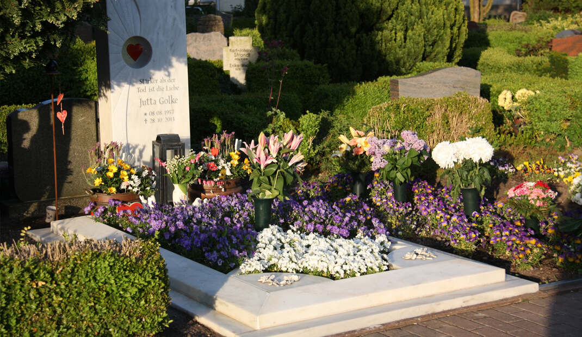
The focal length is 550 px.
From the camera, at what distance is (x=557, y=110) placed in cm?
926

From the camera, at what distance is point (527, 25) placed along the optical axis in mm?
28922

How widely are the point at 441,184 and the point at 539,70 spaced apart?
10.6 meters

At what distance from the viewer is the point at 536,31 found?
72.8ft

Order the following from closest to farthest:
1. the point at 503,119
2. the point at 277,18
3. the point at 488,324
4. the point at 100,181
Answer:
the point at 488,324 < the point at 100,181 < the point at 503,119 < the point at 277,18

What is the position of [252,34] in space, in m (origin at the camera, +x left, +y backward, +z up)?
(1.75, -24.70, 6.03)

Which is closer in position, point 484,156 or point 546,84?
point 484,156

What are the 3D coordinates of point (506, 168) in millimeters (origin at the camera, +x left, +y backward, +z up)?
(-3147, -8031, 4)

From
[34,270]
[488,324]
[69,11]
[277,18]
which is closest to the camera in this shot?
[34,270]

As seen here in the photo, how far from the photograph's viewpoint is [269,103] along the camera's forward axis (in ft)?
30.0

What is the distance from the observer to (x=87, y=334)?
318 centimetres

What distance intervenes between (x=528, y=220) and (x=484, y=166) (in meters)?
1.57

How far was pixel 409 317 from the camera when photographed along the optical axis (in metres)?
3.91

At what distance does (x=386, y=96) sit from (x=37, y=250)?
950cm

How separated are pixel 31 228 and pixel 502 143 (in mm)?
7308

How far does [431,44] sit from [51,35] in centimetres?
1141

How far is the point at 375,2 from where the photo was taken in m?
13.9

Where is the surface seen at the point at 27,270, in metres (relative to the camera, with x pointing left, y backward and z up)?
(1.48, -3.08, -0.57)

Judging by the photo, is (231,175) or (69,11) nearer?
(69,11)

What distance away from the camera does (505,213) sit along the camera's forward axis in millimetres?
5863

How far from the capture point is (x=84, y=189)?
6781 mm

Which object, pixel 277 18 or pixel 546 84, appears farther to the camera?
pixel 277 18

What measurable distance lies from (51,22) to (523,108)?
818cm
